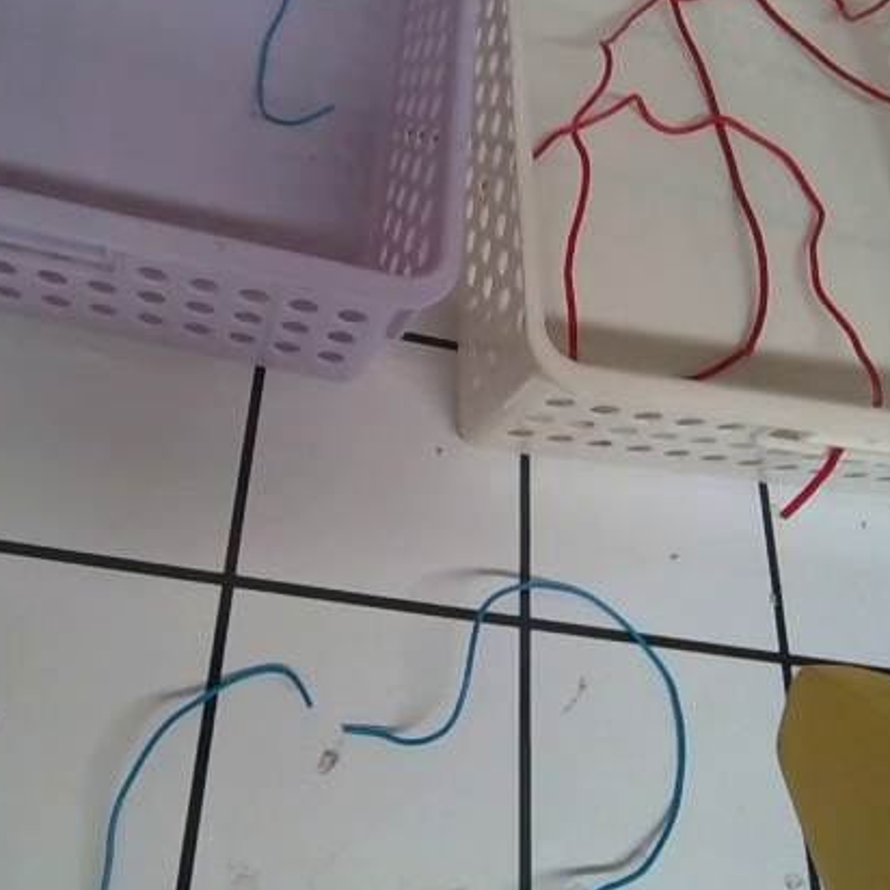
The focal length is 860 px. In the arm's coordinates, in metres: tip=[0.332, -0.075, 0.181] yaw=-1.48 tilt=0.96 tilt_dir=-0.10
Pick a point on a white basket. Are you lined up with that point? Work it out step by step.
White basket: at (634, 439)
Where the gripper would land if lowered vertically: (200, 781)
Gap right in the picture ≈ 0.133 m
Gap up in the picture ≈ 0.104 m
Picture right, in the arm's axes = (cos(yaw), sin(yaw)) = (cos(-1.48), sin(-1.48)) = (0.091, -0.996)
Picture up, in the arm's axes = (-sin(yaw), cos(yaw)) = (0.996, 0.091)
Move = gap right × picture right + gap up × picture up = 0.133 × (0.091, -0.996) + 0.104 × (0.996, 0.091) = (0.116, -0.123) m
New position = tip + move = (0.332, -0.075) + (0.116, -0.123) = (0.448, -0.198) m
Length of the move = √(0.116² + (-0.123)²) = 0.169 m
Lined up (within 0.02 m)? 0.169 ≥ 0.02, so no
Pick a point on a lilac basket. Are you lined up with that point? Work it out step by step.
Lilac basket: at (309, 327)
Where the gripper would land if lowered vertically: (200, 781)
Gap right in the picture ≈ 0.020 m
Gap up in the picture ≈ 0.127 m
Picture right, in the arm's axes = (cos(yaw), sin(yaw)) = (cos(-1.48), sin(-1.48)) = (0.091, -0.996)
Picture up, in the arm's axes = (-sin(yaw), cos(yaw)) = (0.996, 0.091)
Move = gap right × picture right + gap up × picture up = 0.020 × (0.091, -0.996) + 0.127 × (0.996, 0.091) = (0.128, -0.008) m
New position = tip + move = (0.332, -0.075) + (0.128, -0.008) = (0.460, -0.083) m
Length of the move = √(0.128² + (-0.008)²) = 0.128 m
Lined up (within 0.02 m)? 0.128 ≥ 0.02, so no
